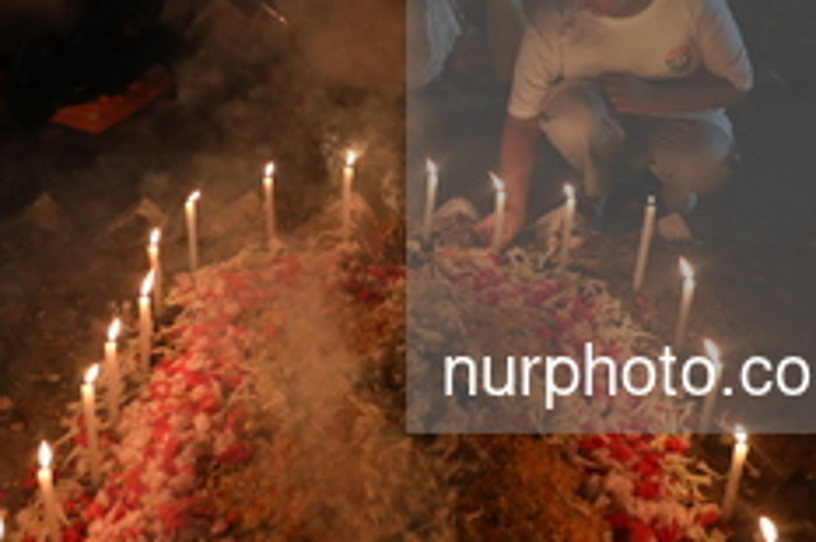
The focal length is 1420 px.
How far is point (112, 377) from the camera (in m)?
4.334
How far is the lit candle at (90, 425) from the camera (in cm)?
410.4
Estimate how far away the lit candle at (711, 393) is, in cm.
431.8
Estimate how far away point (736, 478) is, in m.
3.963
